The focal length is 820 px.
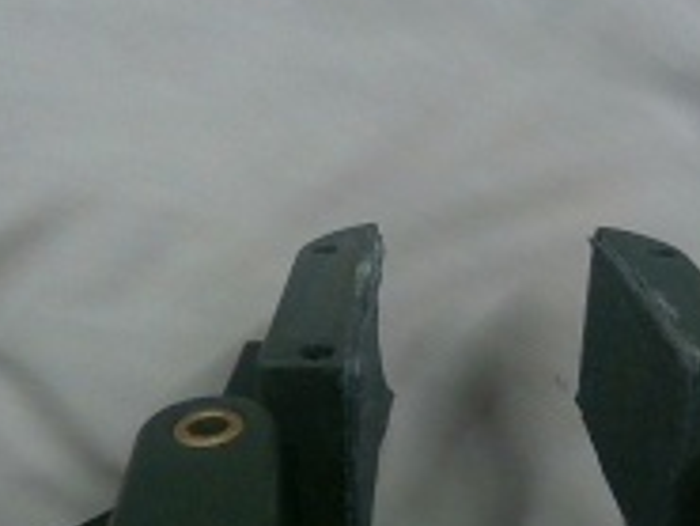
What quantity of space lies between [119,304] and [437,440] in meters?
0.057

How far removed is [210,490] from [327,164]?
99mm

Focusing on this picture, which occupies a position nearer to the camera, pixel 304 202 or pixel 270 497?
pixel 270 497

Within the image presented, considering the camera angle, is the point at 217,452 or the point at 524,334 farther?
the point at 524,334

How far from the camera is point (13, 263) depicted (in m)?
0.144

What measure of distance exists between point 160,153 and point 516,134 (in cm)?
6.8

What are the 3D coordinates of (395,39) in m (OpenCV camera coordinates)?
(0.010, -0.048, 0.176)

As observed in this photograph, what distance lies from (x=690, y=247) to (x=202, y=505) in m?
0.113

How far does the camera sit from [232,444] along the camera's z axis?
70 millimetres

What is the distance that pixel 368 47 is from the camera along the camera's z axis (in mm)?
174

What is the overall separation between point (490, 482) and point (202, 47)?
10.7cm

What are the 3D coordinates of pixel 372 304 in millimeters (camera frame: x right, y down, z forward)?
(3, 5, 93)

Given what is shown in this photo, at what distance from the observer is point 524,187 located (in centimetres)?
15.3

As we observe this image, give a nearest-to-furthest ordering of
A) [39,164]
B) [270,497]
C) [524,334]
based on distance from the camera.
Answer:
[270,497], [524,334], [39,164]

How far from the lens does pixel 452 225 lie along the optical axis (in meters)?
0.148

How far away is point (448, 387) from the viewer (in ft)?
0.430

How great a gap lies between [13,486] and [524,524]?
0.075 metres

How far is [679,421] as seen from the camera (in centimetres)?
7.2

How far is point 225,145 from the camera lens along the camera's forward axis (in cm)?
15.9

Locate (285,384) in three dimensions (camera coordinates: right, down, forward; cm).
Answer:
(-0.6, 1.1, 7.5)

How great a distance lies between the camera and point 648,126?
162 mm

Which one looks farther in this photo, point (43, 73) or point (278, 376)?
point (43, 73)

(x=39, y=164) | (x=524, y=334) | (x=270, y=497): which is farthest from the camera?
(x=39, y=164)
